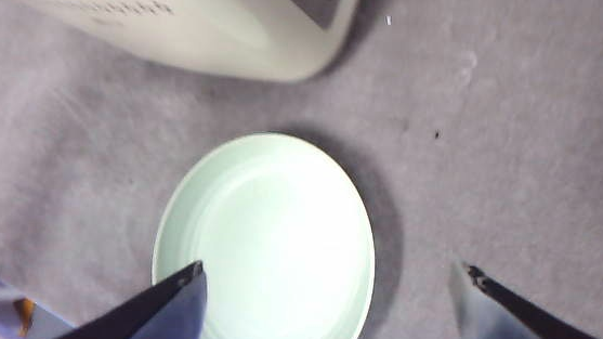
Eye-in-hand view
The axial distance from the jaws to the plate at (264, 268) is 217 mm.
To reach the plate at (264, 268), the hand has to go left.
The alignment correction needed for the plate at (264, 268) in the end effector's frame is 52 mm left and 131 mm down.
